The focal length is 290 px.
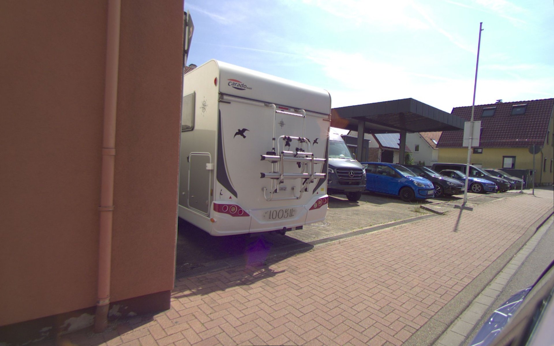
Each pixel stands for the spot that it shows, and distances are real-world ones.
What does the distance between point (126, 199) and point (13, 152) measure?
380 centimetres

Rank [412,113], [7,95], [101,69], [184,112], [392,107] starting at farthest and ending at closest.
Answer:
[412,113]
[392,107]
[184,112]
[101,69]
[7,95]

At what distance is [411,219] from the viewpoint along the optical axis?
7.61m

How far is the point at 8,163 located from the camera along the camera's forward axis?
6.04 feet

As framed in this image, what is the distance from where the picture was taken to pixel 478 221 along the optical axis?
763 cm

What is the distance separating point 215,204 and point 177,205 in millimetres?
535

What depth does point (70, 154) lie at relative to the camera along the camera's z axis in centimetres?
209

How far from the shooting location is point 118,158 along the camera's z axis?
2695 millimetres

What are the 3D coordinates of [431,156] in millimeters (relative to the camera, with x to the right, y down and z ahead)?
(25302, -2063, 45747)

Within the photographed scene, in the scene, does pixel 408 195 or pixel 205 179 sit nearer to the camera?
pixel 205 179

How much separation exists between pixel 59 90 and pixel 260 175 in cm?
228

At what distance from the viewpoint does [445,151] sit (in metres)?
34.1

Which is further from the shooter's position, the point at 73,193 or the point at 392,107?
the point at 392,107

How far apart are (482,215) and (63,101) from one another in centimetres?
1018

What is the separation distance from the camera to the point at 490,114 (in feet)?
110

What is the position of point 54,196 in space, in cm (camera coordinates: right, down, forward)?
(-155, 18, 203)

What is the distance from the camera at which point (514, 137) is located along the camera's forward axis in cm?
2932

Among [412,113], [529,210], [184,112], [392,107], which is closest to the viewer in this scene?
[184,112]

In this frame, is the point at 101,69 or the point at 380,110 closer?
the point at 101,69

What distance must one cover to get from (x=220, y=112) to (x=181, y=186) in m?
1.06

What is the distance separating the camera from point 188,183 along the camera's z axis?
3.60 metres

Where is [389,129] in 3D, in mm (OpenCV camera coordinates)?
(9010, -3009, 22286)

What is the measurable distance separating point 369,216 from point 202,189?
538 cm
